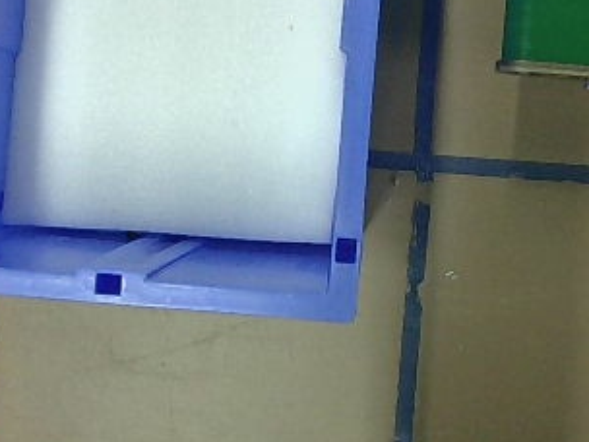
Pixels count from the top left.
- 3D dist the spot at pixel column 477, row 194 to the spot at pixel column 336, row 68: 11 cm
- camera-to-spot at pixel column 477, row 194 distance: 49 cm
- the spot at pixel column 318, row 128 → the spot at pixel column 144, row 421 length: 20 cm
